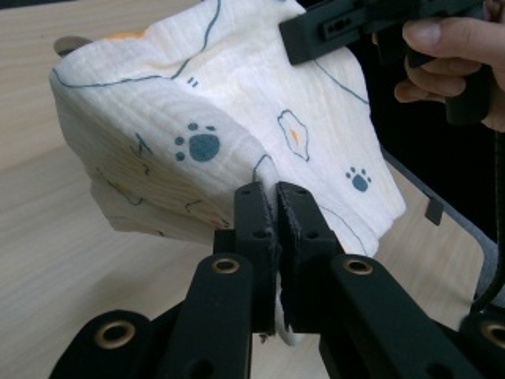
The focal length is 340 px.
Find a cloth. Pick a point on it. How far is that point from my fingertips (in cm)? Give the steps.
Where the fingertips would meet: pixel (269, 212), depth ≈ 11.4 cm
Cloth: pixel (194, 117), depth ≈ 11.9 cm
Ahead = object depth − fingertip depth = 11.9 − 11.4 = 0.5 cm
Right of the fingertips ≈ -2.5 cm
Down from the fingertips ≈ -3.3 cm
Straight-line distance = √(ahead² + right² + down²) = √(0.5² + (-2.5)² + (-3.3)²) = 4.2 cm
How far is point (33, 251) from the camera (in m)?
0.25
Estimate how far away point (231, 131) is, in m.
0.12
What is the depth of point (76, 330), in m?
0.23
